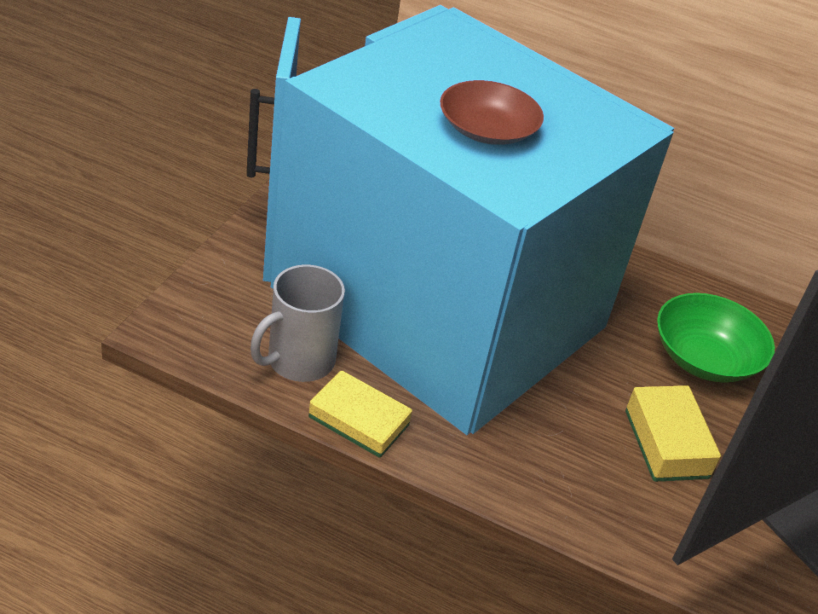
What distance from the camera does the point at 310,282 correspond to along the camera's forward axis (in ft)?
4.136

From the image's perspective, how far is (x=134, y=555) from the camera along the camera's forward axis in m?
1.792

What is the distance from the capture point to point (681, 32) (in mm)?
1599

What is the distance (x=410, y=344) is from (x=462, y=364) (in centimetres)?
7.3

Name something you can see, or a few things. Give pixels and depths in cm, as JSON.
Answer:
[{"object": "sponge", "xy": [360, 414], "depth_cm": 120.4}]

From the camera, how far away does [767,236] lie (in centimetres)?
172.9

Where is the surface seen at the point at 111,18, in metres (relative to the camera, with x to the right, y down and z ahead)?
(-0.779, -0.755, 2.971)

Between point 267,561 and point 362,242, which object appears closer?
point 362,242

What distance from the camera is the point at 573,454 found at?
48.72 inches

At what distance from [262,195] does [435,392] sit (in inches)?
16.38

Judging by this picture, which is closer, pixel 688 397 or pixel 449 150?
pixel 449 150

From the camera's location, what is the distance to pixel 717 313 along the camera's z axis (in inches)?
55.40

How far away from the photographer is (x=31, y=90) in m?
2.682

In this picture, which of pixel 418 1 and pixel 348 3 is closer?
pixel 418 1

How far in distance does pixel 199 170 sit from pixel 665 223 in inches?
45.88

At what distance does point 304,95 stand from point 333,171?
84 millimetres

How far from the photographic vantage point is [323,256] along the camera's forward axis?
1.268 m

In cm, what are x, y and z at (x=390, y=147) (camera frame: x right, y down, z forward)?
(-1.8, -15.6, 111.3)
